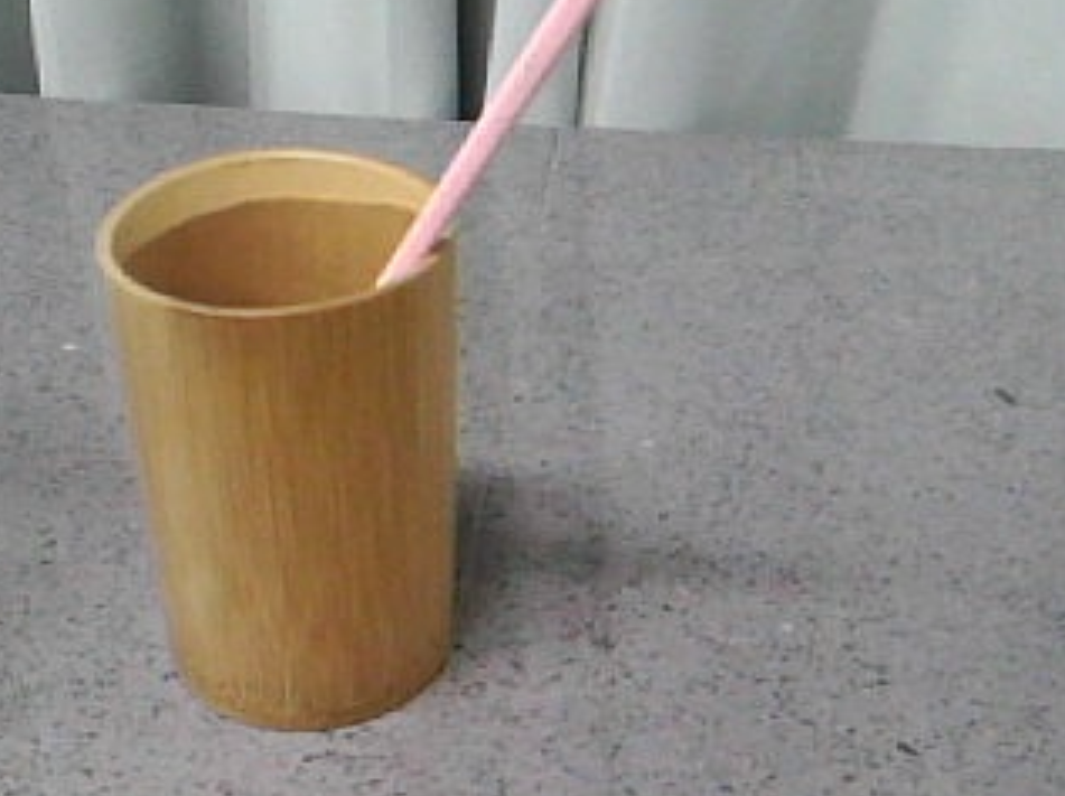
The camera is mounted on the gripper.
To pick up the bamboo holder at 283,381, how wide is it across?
Roughly 8 centimeters.
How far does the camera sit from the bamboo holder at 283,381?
Roughly 36 centimeters.
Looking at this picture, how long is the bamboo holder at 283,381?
Roughly 15 centimeters.
